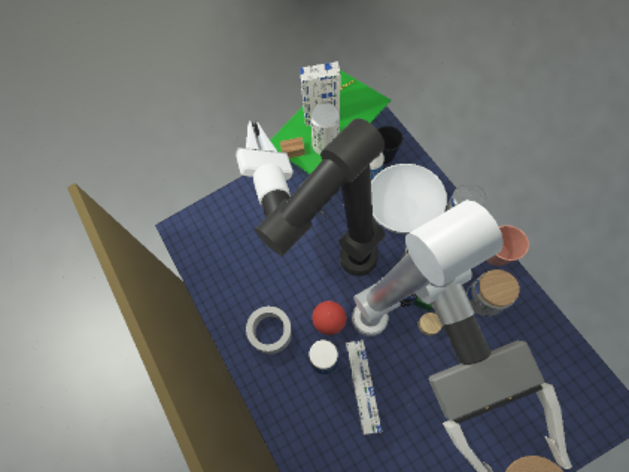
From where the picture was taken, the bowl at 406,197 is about 121.1 centimeters away.
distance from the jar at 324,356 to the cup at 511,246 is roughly 53.3 centimeters
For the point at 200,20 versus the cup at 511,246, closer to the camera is the cup at 511,246.
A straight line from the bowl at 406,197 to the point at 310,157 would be 27.7 centimeters long.
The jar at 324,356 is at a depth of 94.9 centimeters.
